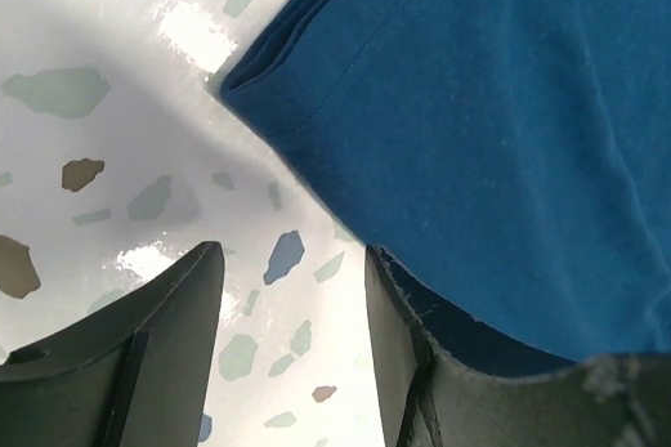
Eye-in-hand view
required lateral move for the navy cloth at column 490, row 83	right
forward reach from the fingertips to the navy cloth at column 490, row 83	7.3cm
